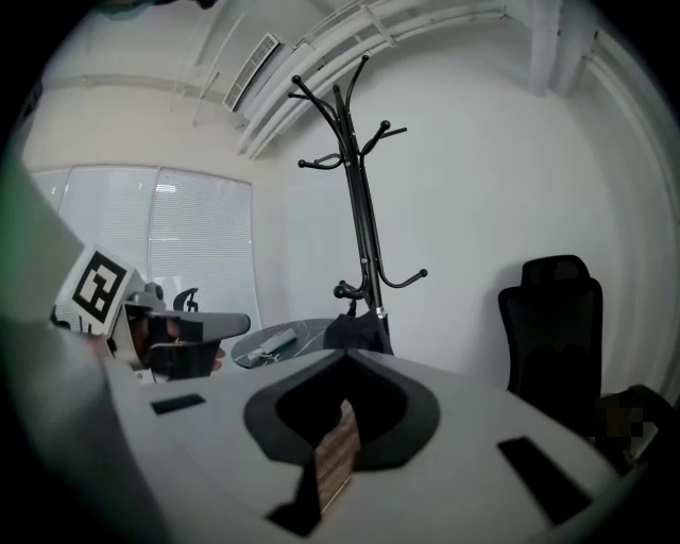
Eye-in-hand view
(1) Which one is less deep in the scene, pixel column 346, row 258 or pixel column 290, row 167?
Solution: pixel column 346, row 258
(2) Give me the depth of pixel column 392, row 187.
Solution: approx. 0.93 m
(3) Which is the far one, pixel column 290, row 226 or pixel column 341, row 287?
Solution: pixel column 290, row 226
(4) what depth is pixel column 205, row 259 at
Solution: approx. 1.34 m
